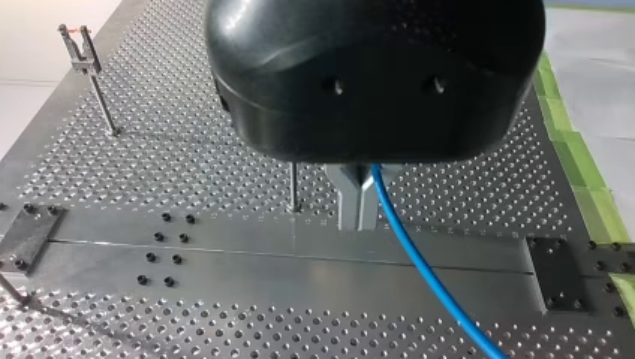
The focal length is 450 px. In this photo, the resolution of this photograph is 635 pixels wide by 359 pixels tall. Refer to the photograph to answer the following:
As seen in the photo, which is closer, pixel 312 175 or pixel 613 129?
pixel 312 175

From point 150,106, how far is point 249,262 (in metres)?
0.341

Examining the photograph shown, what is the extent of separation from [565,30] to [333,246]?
2.391 feet

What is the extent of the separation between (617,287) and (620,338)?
0.213 feet

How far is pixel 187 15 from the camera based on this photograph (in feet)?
3.003

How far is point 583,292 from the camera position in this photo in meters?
0.522

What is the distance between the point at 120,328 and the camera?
1.565ft

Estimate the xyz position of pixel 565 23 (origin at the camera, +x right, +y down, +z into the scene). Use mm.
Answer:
(507, -357, 953)

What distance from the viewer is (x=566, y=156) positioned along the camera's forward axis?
67.9 cm

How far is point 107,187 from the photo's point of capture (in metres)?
0.606

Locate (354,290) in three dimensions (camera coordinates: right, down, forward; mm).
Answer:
(36, 111, 516)

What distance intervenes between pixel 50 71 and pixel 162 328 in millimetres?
1683

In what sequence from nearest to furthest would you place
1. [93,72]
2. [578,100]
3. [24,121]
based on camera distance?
[93,72], [578,100], [24,121]

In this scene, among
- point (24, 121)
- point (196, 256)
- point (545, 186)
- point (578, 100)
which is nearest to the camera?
point (196, 256)

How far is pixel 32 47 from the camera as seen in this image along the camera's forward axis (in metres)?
1.690

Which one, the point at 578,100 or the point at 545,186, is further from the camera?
the point at 578,100

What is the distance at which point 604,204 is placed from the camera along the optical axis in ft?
2.027

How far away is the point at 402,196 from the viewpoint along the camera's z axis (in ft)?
2.005

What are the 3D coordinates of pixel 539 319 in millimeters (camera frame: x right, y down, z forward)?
(238, 138, 500)

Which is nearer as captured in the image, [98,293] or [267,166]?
[98,293]

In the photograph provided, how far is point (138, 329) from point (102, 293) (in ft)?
0.212

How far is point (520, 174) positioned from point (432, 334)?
0.950 feet

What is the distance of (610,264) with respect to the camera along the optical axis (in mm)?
548
